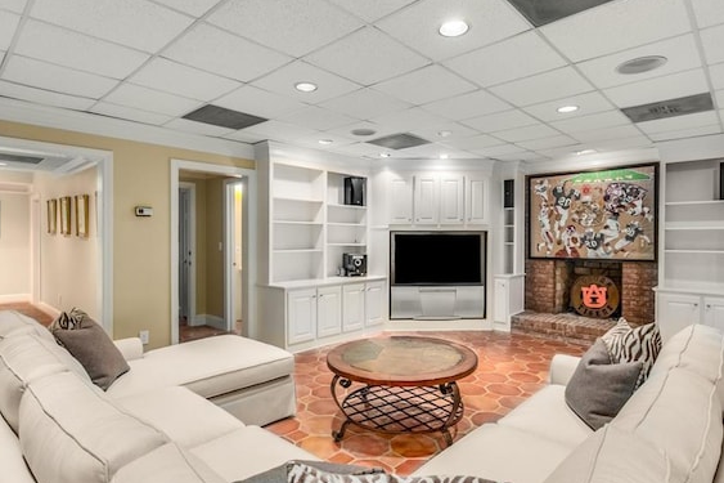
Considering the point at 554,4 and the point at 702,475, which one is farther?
the point at 554,4

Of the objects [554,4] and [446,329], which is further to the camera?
[446,329]

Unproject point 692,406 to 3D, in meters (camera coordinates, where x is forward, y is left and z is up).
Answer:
(1.35, -1.03, -0.51)

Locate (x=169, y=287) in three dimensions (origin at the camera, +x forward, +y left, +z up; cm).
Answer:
(477, 209, -50)

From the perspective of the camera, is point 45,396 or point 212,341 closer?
point 45,396

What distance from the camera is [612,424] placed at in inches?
50.0

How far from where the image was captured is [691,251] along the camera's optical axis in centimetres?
512

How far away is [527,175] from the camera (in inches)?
255

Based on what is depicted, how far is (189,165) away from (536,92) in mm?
3633

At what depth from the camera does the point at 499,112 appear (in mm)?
3863

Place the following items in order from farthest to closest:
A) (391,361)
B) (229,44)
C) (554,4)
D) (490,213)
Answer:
(490,213) → (391,361) → (229,44) → (554,4)

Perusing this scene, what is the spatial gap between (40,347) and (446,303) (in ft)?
17.3

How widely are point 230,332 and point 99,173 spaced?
115 inches

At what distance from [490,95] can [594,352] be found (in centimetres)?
208

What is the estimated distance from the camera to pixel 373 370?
2.93m

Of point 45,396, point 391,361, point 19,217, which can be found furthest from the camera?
point 19,217

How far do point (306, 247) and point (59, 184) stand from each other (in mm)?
4275

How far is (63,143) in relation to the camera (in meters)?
4.03

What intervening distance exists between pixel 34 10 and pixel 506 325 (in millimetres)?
5981

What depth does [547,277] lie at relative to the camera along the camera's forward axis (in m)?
6.38

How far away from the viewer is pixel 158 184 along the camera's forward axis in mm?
4656

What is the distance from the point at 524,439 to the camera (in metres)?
1.96

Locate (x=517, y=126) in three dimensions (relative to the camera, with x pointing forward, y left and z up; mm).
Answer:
(4360, -1574, 1158)
